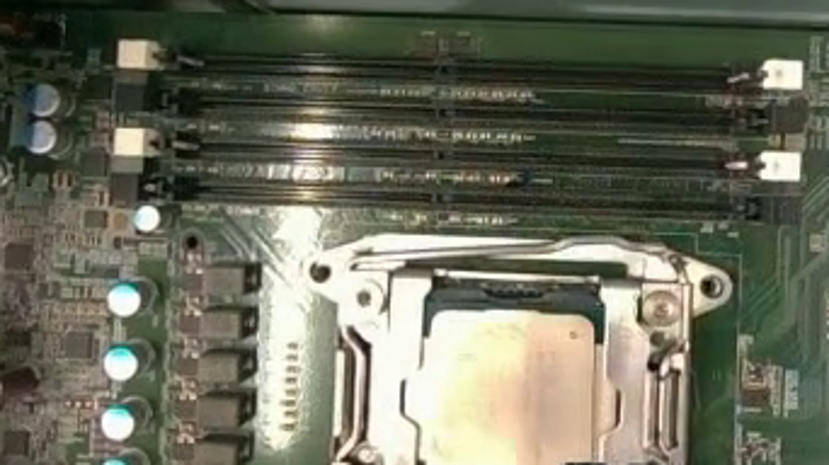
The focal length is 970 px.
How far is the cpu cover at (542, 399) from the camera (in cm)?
22.7
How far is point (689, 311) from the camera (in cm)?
22.6
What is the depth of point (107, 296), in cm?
23.3
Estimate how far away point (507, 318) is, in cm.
22.3
